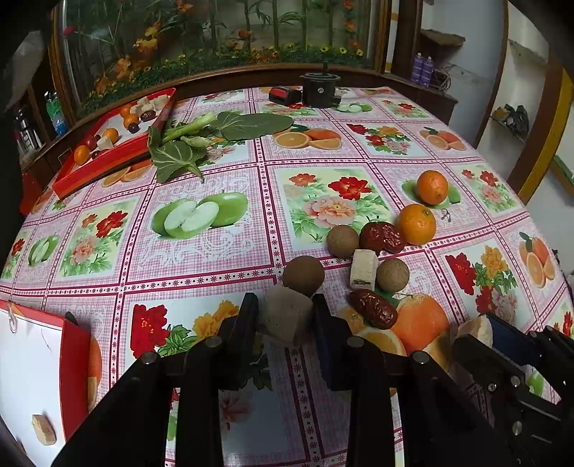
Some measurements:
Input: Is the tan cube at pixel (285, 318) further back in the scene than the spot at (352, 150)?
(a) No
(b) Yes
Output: a
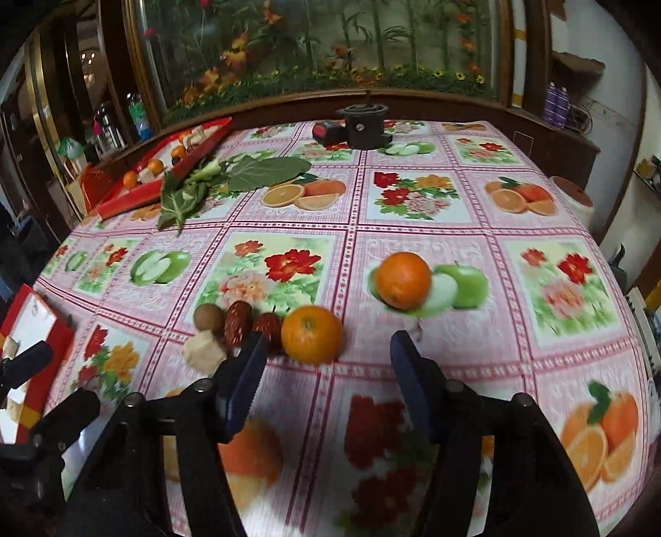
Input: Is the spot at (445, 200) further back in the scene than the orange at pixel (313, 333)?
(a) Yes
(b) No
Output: a
